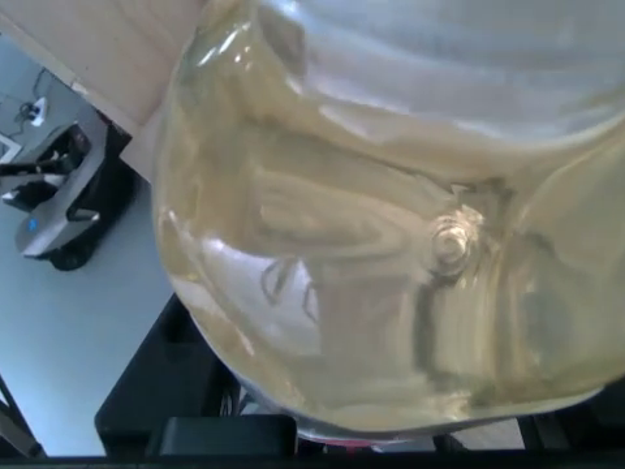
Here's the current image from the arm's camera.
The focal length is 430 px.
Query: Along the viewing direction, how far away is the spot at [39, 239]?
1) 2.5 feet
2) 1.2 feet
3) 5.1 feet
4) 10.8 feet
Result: 3
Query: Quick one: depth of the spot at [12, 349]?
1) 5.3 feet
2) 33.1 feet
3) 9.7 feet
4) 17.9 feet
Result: 1
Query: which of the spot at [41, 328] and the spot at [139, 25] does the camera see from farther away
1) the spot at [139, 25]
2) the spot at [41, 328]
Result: 2
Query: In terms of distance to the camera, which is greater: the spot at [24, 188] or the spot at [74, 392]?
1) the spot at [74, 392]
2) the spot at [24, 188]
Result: 2
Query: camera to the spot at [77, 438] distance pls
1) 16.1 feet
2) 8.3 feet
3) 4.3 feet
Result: 3
